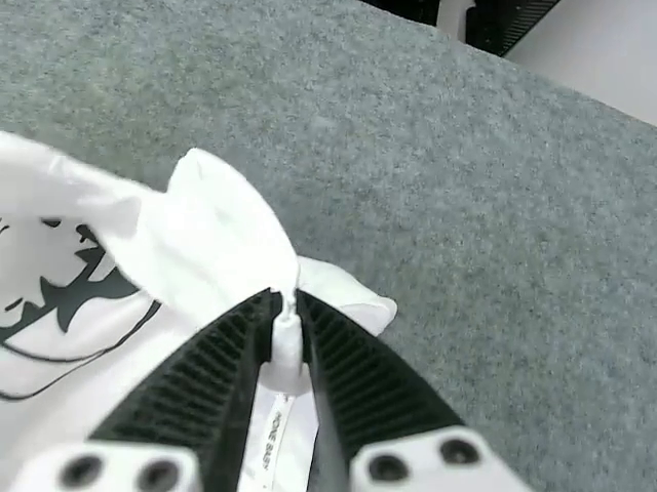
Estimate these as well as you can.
Operator: Between pixel (187, 470) and pixel (17, 424), which is further from where the shot was taken?
Robot: Pixel (17, 424)
Operator: am i right that pixel (347, 408) is further from camera than pixel (362, 64)
Robot: No
Operator: Compute the depth of pixel (538, 382) in camera coordinates.
Robot: 11.2 in
Operator: Pixel (62, 87) is how far from the camera?
Robot: 11.1 in
Operator: Find the distance between pixel (519, 415) and the camera.
Robot: 10.8 in
Operator: How far does pixel (347, 408) sit from pixel (62, 87)?
Robot: 11.0 in
